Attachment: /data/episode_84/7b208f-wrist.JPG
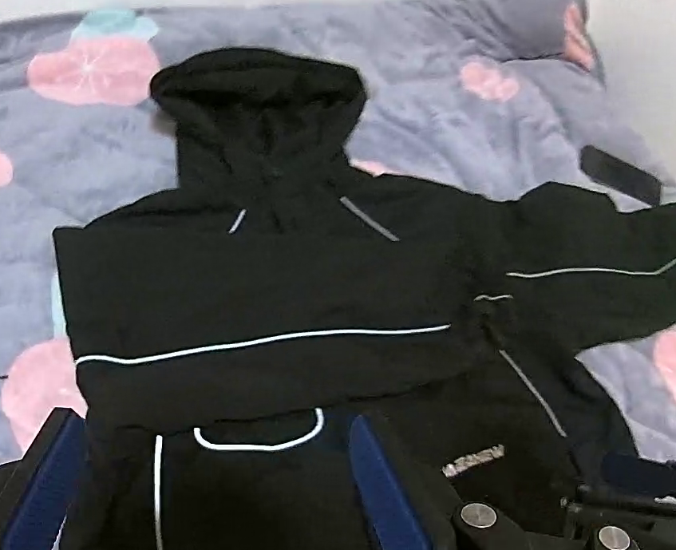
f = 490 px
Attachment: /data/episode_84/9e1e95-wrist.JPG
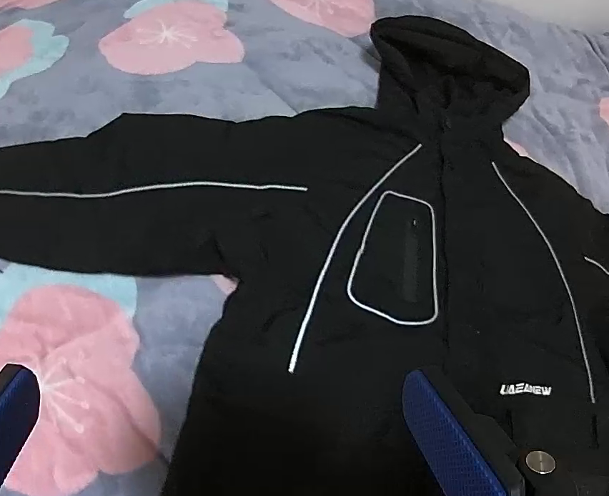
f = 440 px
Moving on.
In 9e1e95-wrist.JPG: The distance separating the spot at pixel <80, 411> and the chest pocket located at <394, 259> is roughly 36.8 cm.
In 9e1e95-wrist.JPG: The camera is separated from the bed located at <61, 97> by 55.1 cm.
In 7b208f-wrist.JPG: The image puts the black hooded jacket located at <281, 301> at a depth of 47.2 cm.
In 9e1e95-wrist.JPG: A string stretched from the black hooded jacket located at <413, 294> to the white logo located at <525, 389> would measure 17.3 cm.
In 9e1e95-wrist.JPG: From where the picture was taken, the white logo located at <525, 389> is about 43.0 cm away.
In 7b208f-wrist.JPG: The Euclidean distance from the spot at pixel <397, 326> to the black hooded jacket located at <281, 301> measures 11.7 cm.
